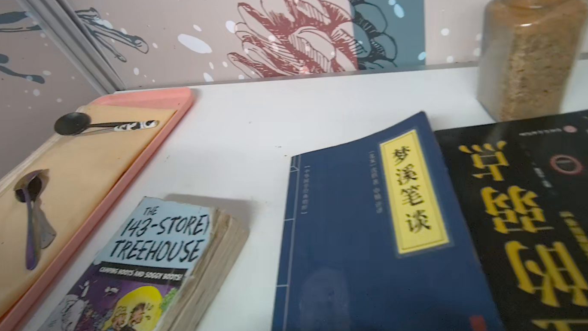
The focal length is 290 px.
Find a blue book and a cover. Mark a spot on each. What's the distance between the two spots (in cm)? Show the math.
Blue book: at (362, 279), depth ≈ 18.5 cm
Cover: at (585, 190), depth ≈ 18.6 cm
Difference across the image ≈ 15.4 cm
Depth difference = 18.6 - 18.5 = 0.1 cm
Distance = sqrt(difference across the image^2 + depth difference^2) = sqrt(15.4^2 + 0.1^2) = 15.4 cm
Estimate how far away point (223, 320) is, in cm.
22.0
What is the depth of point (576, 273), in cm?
15.5
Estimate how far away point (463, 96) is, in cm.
34.2
